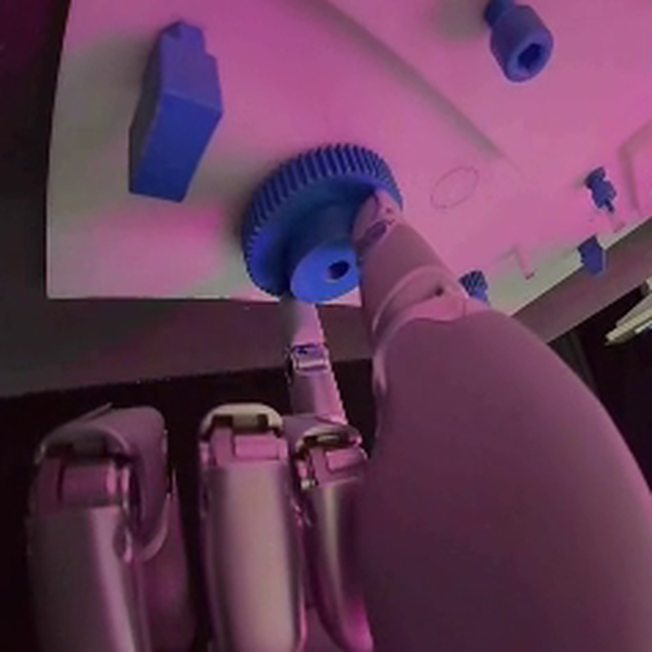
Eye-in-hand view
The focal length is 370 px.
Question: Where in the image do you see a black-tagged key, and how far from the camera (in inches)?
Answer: No black-tagged key visible.

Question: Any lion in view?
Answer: No.

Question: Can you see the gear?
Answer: Yes.

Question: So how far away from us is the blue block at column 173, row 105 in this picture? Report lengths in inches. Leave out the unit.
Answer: 2.4

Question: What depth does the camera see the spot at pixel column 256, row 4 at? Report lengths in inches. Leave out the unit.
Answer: 2.8

